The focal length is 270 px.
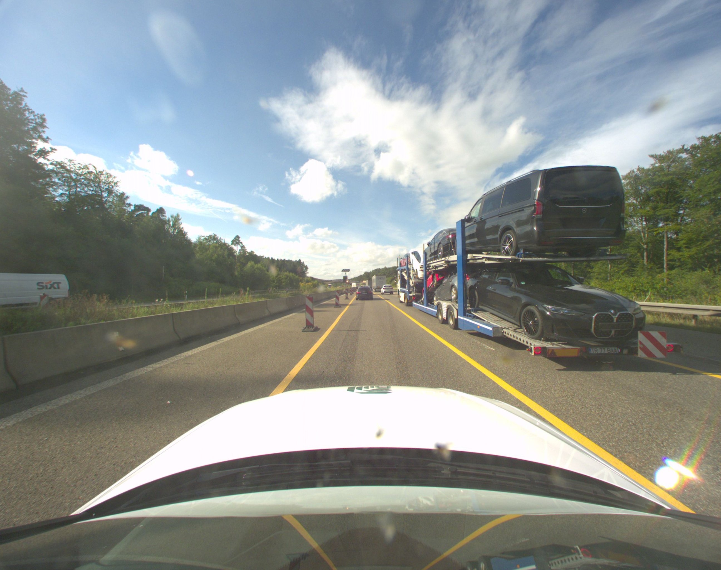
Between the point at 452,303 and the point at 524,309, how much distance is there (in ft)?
12.1

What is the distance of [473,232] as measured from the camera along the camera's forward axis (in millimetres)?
7929

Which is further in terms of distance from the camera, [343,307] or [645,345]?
[343,307]

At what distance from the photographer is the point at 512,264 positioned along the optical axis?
21.9 ft

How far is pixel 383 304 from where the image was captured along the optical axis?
72.6ft

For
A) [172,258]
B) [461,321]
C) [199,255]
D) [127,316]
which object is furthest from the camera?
[199,255]

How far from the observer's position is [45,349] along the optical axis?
462 centimetres

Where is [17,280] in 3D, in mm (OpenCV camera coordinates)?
(-21135, -141, 16361)

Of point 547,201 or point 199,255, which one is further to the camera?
point 199,255

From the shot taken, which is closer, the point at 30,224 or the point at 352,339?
the point at 352,339

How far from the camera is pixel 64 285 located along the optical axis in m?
18.9

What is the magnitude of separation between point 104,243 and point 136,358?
34944mm

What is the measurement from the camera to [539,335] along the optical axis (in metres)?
5.13

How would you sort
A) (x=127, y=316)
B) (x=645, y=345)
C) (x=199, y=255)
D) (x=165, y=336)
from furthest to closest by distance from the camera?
1. (x=199, y=255)
2. (x=165, y=336)
3. (x=127, y=316)
4. (x=645, y=345)

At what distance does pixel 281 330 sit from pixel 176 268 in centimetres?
5747

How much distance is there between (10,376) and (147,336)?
8.58 feet

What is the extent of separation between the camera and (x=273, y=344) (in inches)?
281

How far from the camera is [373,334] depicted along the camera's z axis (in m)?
8.38

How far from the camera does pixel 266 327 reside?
998 cm

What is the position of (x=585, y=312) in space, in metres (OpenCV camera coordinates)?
(3.66, 0.47, 4.49)

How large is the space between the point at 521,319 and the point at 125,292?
3940cm

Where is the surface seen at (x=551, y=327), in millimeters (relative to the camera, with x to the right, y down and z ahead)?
(3380, 795, 4909)

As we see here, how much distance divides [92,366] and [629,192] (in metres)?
10.6
